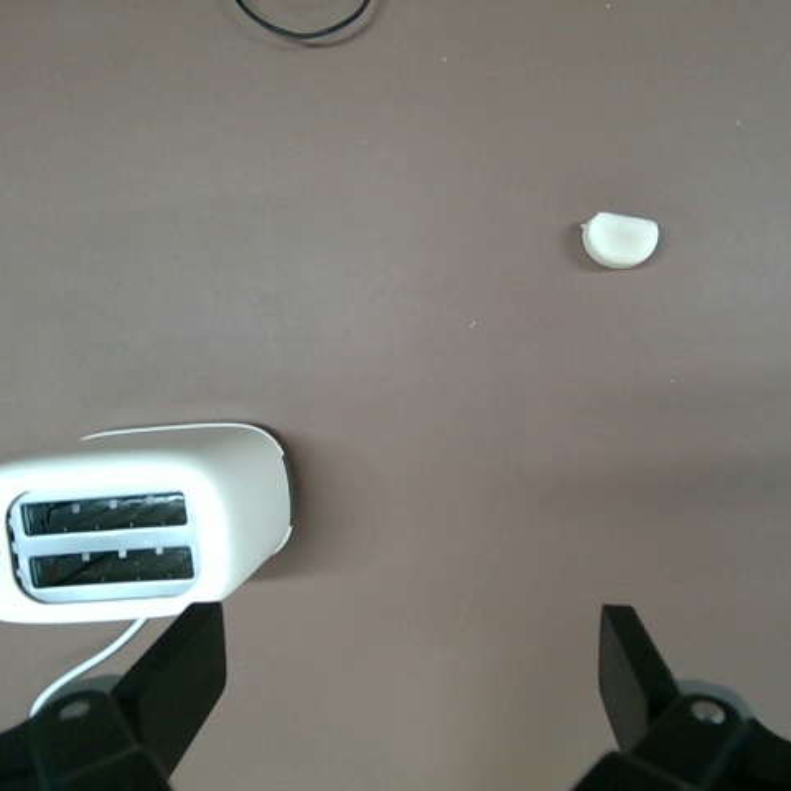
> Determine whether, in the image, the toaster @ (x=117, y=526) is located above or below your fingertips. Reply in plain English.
In the image, the toaster @ (x=117, y=526) is above the fingertips.
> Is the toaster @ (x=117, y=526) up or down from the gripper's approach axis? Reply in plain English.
Move down.
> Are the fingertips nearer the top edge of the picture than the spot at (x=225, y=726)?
Yes.
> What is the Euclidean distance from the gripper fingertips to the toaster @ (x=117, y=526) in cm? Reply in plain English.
It's 44.7 centimeters.
